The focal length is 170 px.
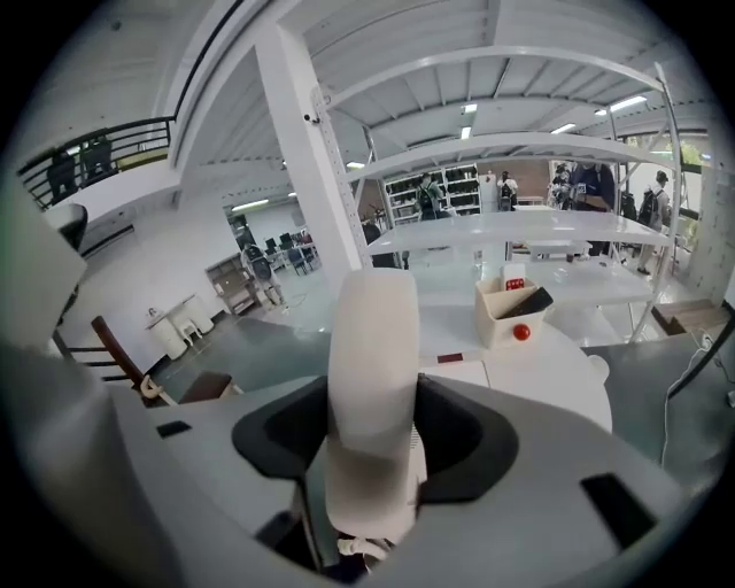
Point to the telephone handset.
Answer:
(373, 368)

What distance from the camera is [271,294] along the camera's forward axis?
3.442 meters

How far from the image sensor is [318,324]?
95.47 inches

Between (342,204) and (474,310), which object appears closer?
(474,310)

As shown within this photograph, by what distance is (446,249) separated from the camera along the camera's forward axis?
11.244ft

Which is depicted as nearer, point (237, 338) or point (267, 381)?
point (267, 381)

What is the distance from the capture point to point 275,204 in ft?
16.930

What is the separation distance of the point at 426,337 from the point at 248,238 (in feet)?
15.794

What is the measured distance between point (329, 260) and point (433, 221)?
89.7cm

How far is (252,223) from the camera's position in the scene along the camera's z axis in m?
4.568

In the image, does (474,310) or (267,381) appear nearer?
(474,310)

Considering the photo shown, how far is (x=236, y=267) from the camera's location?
11.372 feet

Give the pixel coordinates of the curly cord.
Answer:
(343, 549)

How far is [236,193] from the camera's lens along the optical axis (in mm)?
3553

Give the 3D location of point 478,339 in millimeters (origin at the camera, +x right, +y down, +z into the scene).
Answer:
(239, 105, 345)

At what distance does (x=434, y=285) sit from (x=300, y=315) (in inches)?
92.98

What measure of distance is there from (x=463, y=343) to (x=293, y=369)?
4.863 ft

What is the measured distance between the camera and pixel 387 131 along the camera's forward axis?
9.508ft

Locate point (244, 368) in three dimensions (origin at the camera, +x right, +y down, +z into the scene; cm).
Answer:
(-137.3, 82.3, 154.8)
